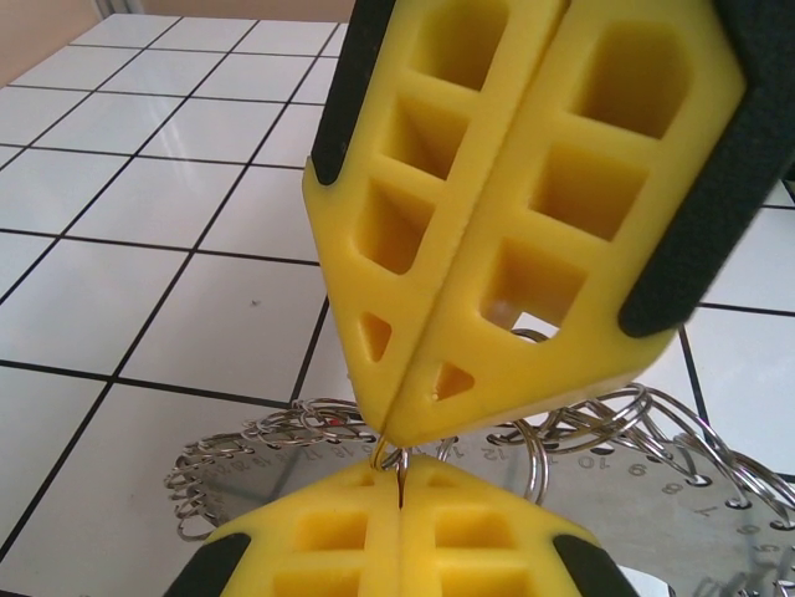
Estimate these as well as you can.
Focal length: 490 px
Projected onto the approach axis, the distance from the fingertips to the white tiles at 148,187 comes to 302 millimetres.
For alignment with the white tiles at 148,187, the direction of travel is left.
